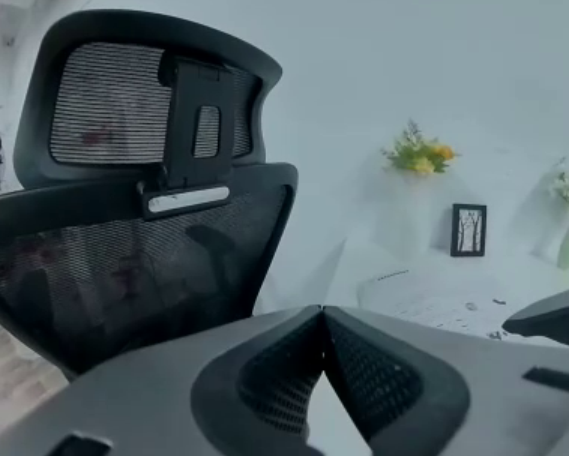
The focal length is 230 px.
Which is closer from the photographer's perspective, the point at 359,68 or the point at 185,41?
the point at 185,41

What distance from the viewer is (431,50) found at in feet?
1.436

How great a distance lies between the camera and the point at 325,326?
4.12 inches

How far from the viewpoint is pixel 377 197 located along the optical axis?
634 millimetres

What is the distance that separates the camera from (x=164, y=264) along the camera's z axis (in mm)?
305

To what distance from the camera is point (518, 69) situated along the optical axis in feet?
1.131

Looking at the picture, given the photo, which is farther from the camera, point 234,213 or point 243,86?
point 234,213

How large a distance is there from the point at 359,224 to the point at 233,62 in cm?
58.3

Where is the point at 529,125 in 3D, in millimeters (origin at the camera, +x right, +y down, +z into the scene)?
(701, -279, 386)

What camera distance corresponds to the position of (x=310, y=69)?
23.27 inches

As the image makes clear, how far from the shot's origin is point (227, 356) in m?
0.075

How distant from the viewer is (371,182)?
0.628m

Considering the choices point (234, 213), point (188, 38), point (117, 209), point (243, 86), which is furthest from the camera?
point (234, 213)

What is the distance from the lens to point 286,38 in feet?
1.917

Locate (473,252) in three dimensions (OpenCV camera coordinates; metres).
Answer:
(0.543, 0.090, 0.530)

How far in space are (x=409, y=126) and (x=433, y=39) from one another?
1.049 ft

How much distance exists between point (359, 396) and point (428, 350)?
0.124 feet

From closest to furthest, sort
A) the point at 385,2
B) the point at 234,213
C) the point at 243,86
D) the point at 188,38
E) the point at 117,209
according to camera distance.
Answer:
the point at 188,38 < the point at 117,209 < the point at 243,86 < the point at 234,213 < the point at 385,2

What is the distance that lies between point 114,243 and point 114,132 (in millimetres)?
114

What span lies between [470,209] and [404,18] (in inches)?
23.88

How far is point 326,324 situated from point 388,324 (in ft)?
0.094

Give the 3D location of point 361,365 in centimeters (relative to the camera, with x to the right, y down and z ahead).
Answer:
(2.8, 5.5, 8.1)
